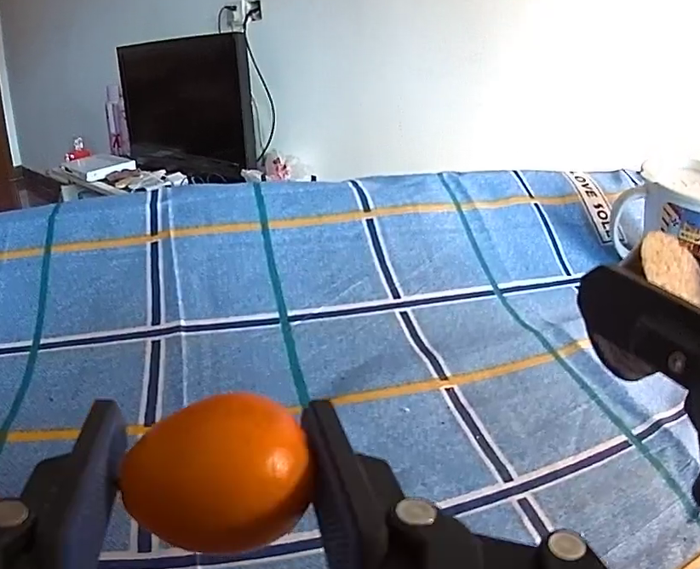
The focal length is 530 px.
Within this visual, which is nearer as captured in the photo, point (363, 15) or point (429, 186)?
point (429, 186)

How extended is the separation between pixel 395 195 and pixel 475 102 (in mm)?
973

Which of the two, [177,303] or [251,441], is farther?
[177,303]

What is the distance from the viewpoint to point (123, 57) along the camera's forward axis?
1.796 metres

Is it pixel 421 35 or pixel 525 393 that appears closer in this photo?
pixel 525 393

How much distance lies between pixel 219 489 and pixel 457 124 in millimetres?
1329

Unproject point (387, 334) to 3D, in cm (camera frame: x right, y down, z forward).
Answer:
(2.3, 3.0, 31.8)

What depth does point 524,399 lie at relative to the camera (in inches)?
10.47

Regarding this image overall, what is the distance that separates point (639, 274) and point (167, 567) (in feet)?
0.595

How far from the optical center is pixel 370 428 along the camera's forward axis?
245 mm

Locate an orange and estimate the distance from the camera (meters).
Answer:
[219, 471], 0.089 meters

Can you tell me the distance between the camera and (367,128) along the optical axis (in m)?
1.472

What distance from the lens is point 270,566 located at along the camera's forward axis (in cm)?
17.0

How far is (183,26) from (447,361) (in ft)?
6.431

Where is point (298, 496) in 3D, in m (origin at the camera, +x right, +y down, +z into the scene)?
(-0.008, 0.041, 0.095)

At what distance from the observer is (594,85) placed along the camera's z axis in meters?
1.048

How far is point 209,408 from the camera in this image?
98 millimetres

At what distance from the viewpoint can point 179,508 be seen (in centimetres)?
8.7
